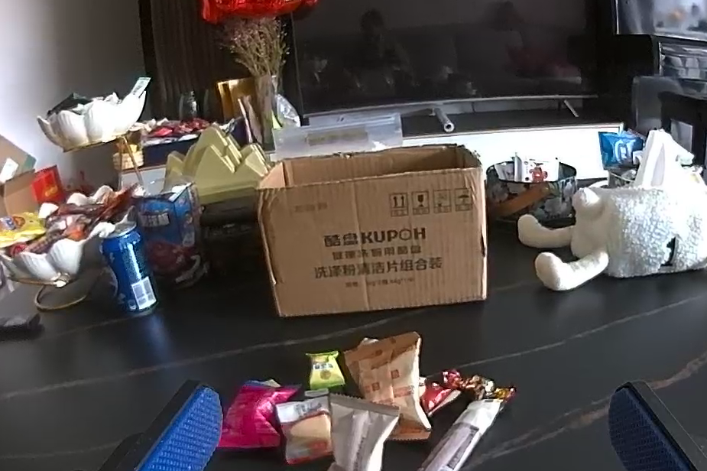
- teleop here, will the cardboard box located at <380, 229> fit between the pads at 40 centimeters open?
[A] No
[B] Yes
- [B] Yes
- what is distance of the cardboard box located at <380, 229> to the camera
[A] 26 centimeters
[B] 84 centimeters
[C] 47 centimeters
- [C] 47 centimeters
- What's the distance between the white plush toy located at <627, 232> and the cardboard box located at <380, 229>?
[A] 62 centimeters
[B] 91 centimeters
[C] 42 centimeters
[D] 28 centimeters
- [D] 28 centimeters
